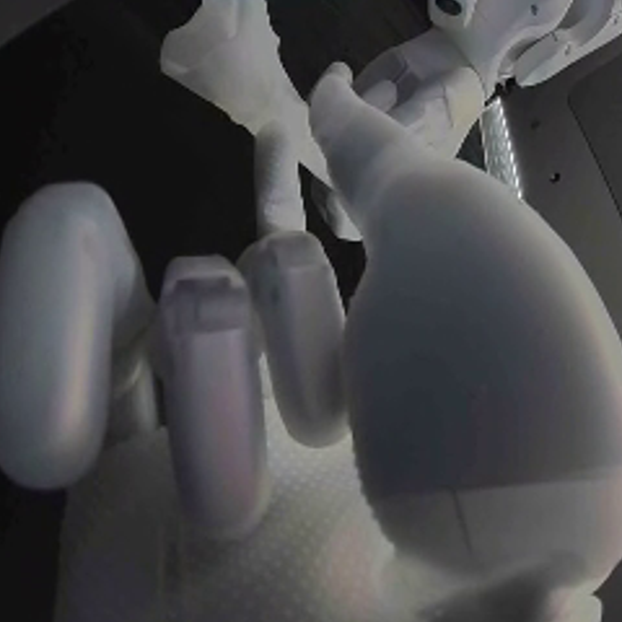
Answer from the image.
Question: Depth of the surface at (x=517, y=156) minus depth of the surface at (x=193, y=130), in metres? Reply in plain English.
Answer: Roughly 1.29m farther from the camera.

Question: Which of the surface at (x=141, y=177) and the surface at (x=537, y=102) is the camera farther from? Reply in plain English.
Answer: The surface at (x=537, y=102) sits farther back.

Question: I want to know how far the surface at (x=511, y=172) is from the camera. In metres, please. Reply in plain English.
Answer: Looks like 1.95m.

Question: does the camera sit more than 0.27m from the surface at (x=161, y=123)
Reply YES or NO.
Answer: YES

Question: distance from camera to the surface at (x=610, y=211), in metres? Reply in plain English.
Answer: 1.26m, roughly.

